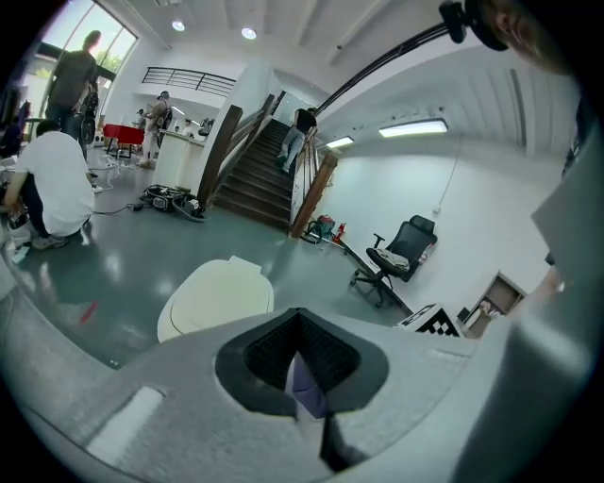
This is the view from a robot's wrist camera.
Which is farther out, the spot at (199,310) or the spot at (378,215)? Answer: The spot at (378,215).
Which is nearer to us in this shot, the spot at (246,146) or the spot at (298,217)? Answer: The spot at (298,217).
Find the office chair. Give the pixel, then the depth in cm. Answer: (408,242), 155 centimeters
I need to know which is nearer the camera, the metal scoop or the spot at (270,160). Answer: I don't see the metal scoop anywhere in the frame.
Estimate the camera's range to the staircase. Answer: About 232 centimeters.
